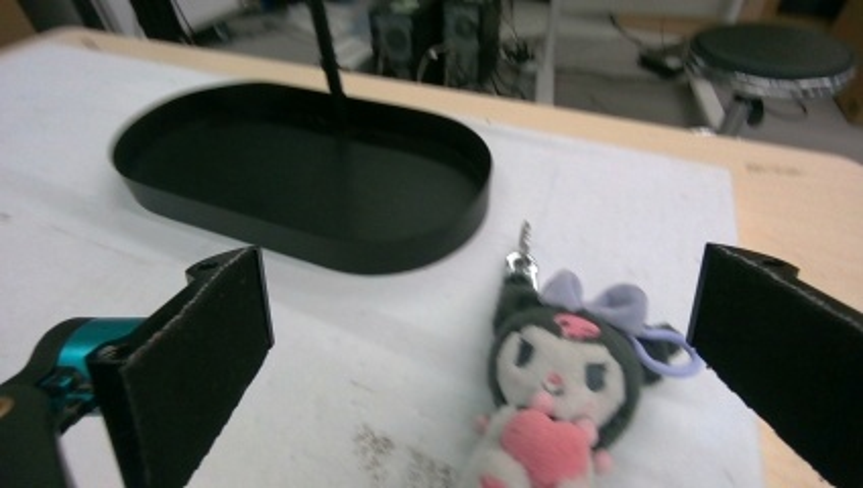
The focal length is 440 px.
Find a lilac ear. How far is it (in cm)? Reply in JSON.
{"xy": [619, 306], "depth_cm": 19.9}
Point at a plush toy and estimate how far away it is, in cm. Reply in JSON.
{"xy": [577, 354], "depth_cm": 17.5}
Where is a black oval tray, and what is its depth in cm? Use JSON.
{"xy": [355, 194], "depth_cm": 33.0}
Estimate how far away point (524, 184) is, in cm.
33.7
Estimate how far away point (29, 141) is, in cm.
39.6
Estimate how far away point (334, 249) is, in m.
0.26
